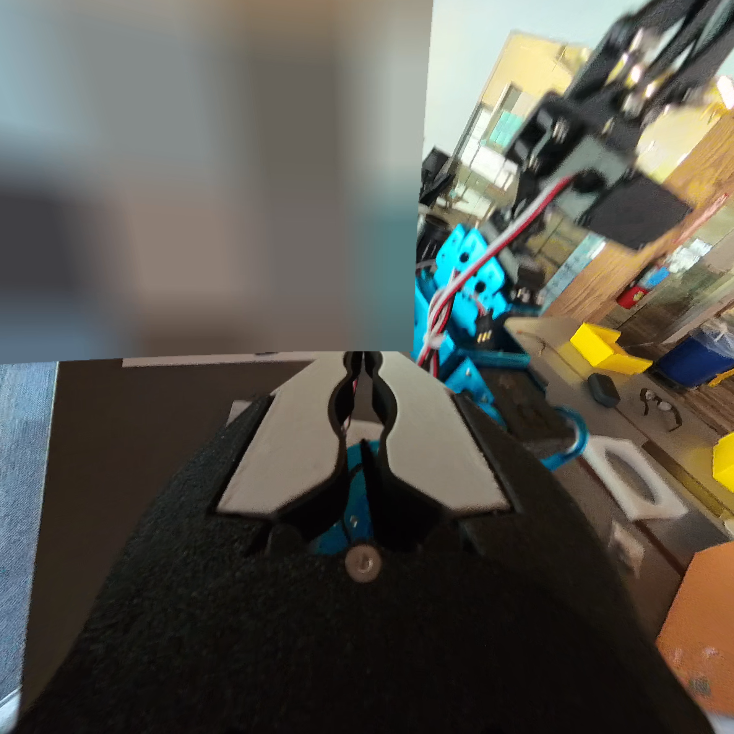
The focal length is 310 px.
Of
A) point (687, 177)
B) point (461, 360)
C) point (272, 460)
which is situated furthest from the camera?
point (687, 177)

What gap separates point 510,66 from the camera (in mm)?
4028

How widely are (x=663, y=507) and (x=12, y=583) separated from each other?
1558 millimetres

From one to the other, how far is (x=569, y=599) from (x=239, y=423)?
3.13 inches

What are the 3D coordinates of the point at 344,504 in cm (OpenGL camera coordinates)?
(-0.6, -3.5, -7.8)

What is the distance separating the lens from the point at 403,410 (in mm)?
89

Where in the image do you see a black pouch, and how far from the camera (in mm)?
(603,391), 1155 mm

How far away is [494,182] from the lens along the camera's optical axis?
14.556 feet

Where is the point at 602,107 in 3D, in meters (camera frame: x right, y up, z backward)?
(0.094, 0.103, -0.123)

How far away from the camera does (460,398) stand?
0.309 feet

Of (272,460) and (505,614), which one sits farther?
(272,460)

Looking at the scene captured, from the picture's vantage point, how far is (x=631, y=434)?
3.583 ft

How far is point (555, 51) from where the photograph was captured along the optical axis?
3.60m

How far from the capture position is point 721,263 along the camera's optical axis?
11.067 ft

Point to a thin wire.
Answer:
(355, 383)

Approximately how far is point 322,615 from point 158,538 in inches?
1.42

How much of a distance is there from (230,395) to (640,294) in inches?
107.65

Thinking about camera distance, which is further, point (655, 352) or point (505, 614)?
point (655, 352)

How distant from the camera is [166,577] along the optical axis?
0.05m
